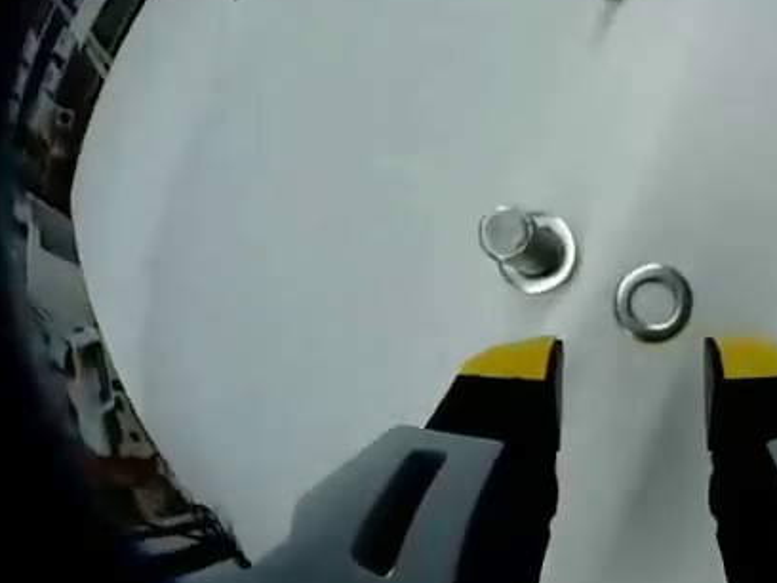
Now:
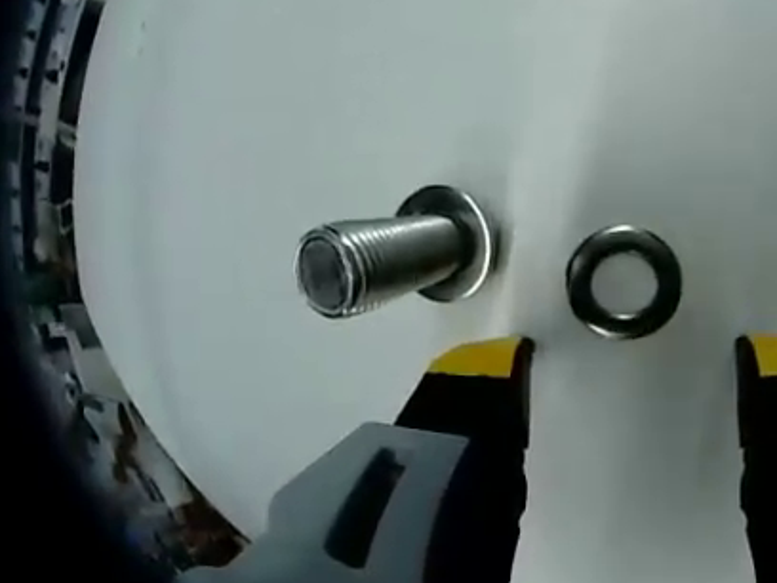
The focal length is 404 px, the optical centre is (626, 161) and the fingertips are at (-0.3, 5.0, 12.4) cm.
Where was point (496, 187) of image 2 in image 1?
[578, 219]
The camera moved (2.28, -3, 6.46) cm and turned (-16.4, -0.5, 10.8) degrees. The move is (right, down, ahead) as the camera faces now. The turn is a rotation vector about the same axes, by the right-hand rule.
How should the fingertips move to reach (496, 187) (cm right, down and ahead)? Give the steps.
In image 1: (578, 219)
Lens distortion: small
Without the rotation = (578, 219) rotated by (16.4, 0.5, -10.8) degrees = (582, 111)
Disparity in x = 582 − 496 = 86 px
Pixels from centre = 582 − 626 = -44 px
Depth = (focal length × move right − pixels from centre × move ahead) / disparity = (404 × 2.28 − (-44) × 6.46) / 86 = (921.12 − (-284.24)) / 86 = 1205.36 / 86 = 14.0 cm
Right of the camera ≈ -4.7 cm
Down from the camera ≈ 0.9 cm
From the fingertips = (right, down, depth) − fingertips = (-4.7, 0.9, 14.0) − (-0.3, 5.0, 12.4) = (-4.4, -4.1, 1.6) cm
If I closed now, would that point be between the fingertips? no
